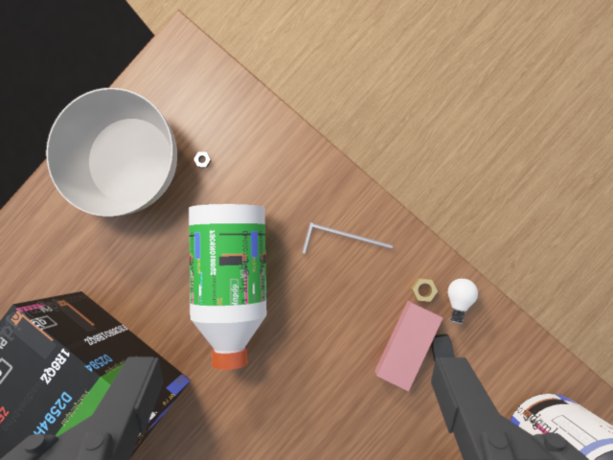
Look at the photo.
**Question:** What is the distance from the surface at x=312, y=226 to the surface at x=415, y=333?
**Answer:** roughly 5.2in

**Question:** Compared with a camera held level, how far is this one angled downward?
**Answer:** roughly 86°

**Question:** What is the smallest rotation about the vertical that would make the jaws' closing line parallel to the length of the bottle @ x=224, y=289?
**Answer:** roughly 88°

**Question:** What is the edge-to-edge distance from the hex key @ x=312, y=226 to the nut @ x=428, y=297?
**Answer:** roughly 1.4in

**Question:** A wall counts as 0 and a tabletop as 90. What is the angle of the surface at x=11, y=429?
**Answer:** roughly 90°

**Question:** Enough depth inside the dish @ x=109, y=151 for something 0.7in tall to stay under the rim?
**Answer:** yes

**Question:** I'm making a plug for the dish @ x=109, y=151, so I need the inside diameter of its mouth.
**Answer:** roughly 4.3in

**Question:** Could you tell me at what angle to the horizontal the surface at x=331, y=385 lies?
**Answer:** roughly 0°

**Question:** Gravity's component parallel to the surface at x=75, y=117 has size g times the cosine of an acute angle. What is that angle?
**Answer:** roughly 13°

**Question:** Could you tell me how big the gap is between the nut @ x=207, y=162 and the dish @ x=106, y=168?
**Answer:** roughly 0.6in

